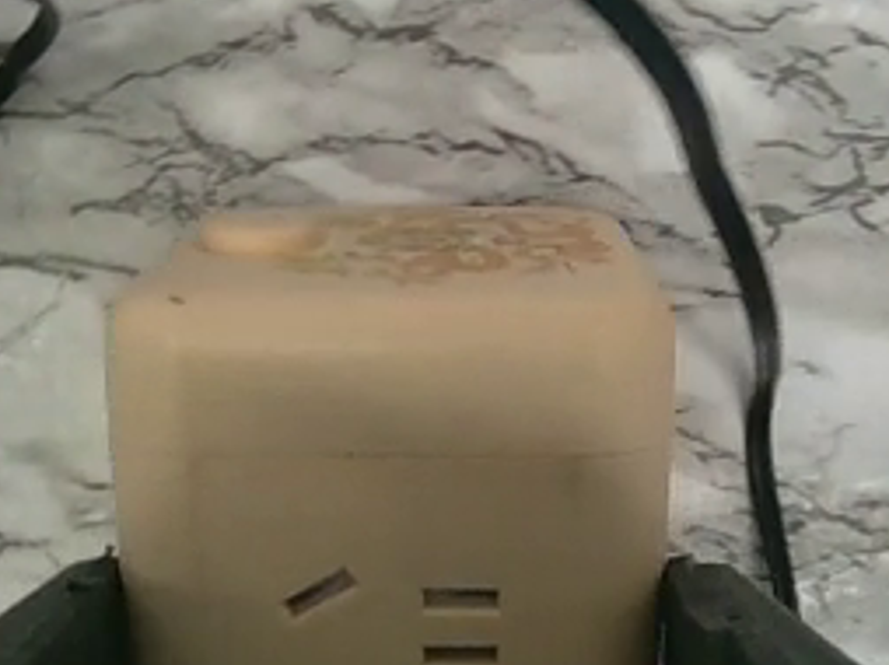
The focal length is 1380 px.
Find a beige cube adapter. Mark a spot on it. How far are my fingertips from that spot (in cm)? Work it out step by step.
Where the fingertips would meet: at (408, 599), depth ≈ 14.9 cm
Beige cube adapter: at (393, 425), depth ≈ 12.7 cm
Ahead = object depth - fingertip depth = 12.7 - 14.9 = -2.2 cm
Right of the fingertips ≈ 0.0 cm
Down from the fingertips ≈ -1.9 cm
Distance = sqrt(ahead^2 + right^2 + down^2) = sqrt((-2.2)^2 + 0.0^2 + (-1.9)^2) = 2.9 cm
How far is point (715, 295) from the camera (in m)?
0.187
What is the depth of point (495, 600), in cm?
13.3
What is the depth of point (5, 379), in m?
0.191
